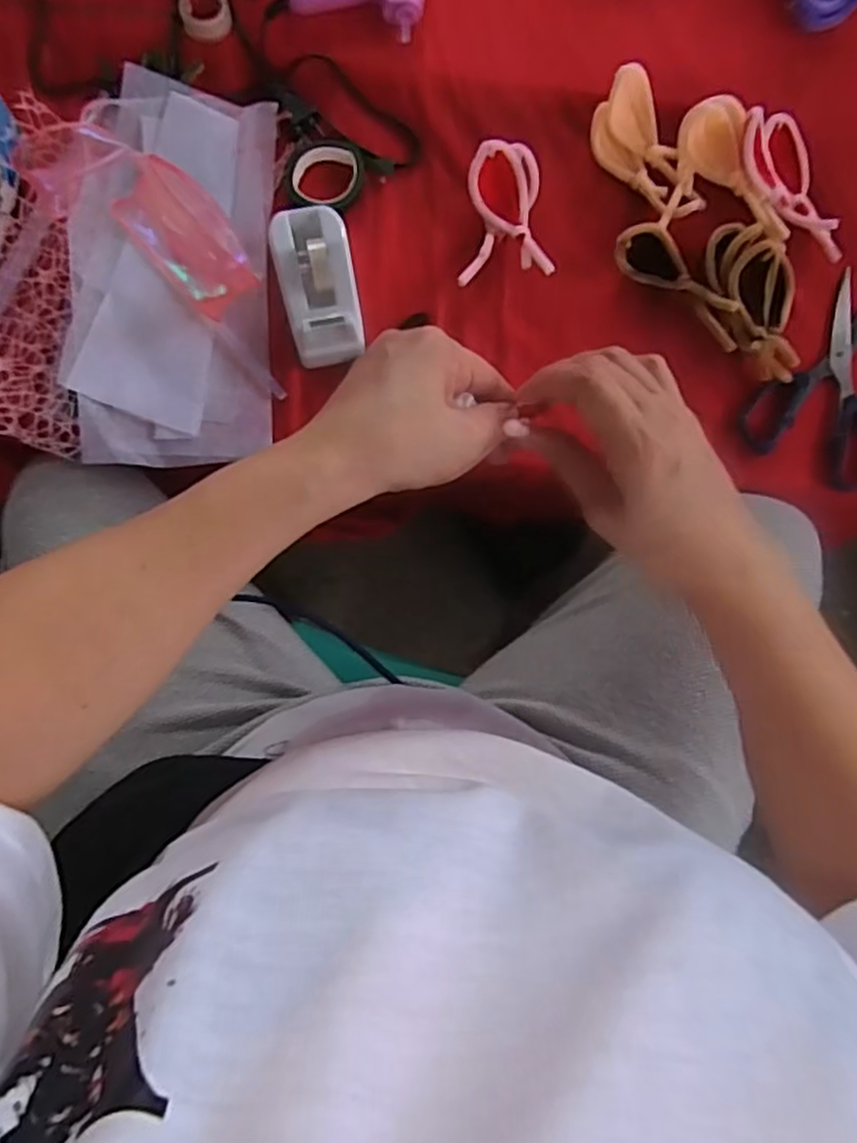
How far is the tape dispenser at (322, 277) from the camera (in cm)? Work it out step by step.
Opposite edges: (301, 208), (333, 366)
Physical size ≈ 11.6 cm
Apparent size = √((333 − 301)² + (366 − 208)²) = 161 px
Focal length ≈ 680 px
Distance from the camera = focal length × physical size ÷ apparent size = 680 × 11.6 ÷ 161 = 49.0 cm
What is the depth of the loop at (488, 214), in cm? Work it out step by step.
Opposite edges: (522, 144), (460, 286)
Physical size ≈ 11.8 cm
Apparent size = √((522 − 460)² + (286 − 144)²) = 155 px
Distance from the camera = focal length × physical size ÷ apparent size = 680 × 11.8 ÷ 155 = 51.8 cm
